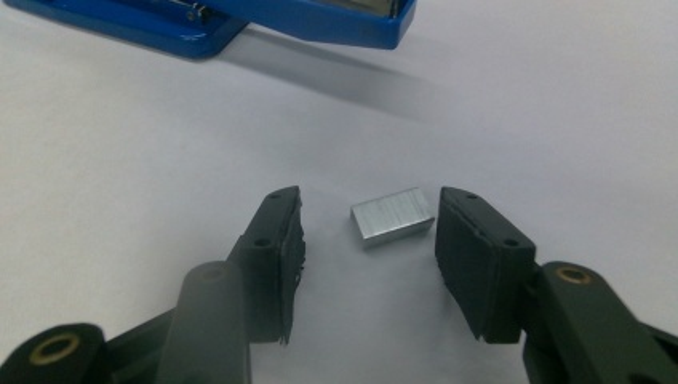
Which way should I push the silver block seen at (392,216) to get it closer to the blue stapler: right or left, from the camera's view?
Left.

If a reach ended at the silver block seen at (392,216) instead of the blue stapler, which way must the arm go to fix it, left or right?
Left.

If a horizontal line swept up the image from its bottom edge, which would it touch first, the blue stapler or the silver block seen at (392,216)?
The silver block.

